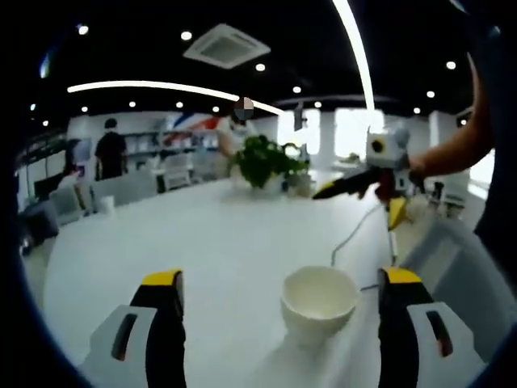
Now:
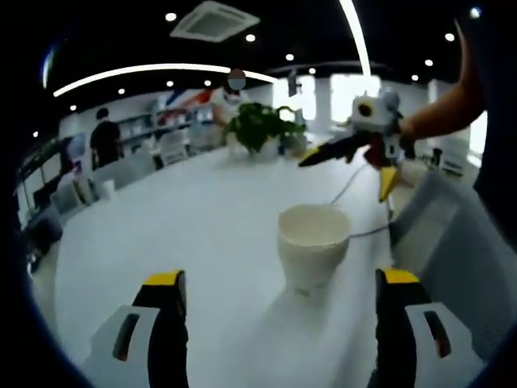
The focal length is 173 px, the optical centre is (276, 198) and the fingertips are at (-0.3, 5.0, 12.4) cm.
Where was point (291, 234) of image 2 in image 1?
[295, 299]
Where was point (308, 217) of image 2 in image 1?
[313, 280]
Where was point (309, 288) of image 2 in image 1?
[309, 344]
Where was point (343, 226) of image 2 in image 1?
[349, 293]
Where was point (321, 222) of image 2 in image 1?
[326, 286]
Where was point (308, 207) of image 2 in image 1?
[314, 269]
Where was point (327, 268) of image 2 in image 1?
[328, 333]
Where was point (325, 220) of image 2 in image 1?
[330, 284]
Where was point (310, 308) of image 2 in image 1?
[309, 359]
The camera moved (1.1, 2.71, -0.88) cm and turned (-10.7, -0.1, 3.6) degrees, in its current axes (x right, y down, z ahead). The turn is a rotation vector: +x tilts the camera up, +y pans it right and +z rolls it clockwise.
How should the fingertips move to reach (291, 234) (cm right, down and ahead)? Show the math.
Match in image 1: (295, 299)
Lens distortion: too large to triangulate
Estimated depth ≈ 15.0 cm
Right of the camera = (x - centre x) · depth / focal length = (291 - 276) · 15.0 / 173 = 1.3 cm
Down from the camera = (y - centre y) · depth / focal length = (234 - 198) · 15.0 / 173 = 3.1 cm
Offset = (right, down, depth) - fingertips = (1.3, 3.1, 15.0) - (-0.3, 5.0, 12.4) = (1.6, -1.9, 2.6) cm
Between the fingers? no
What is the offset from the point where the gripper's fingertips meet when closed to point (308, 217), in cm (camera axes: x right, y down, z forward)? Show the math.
Match in image 1: (313, 280)
Lens distortion: too large to triangulate
Estimated depth ≈ 16.9 cm
Right of the camera = (x - centre x) · depth / focal length = (308 - 276) · 16.9 / 173 = 3.1 cm
Down from the camera = (y - centre y) · depth / focal length = (217 - 198) · 16.9 / 173 = 1.9 cm
Offset = (right, down, depth) - fingertips = (3.1, 1.9, 16.9) - (-0.3, 5.0, 12.4) = (3.4, -3.1, 4.5) cm
Between the fingers? no
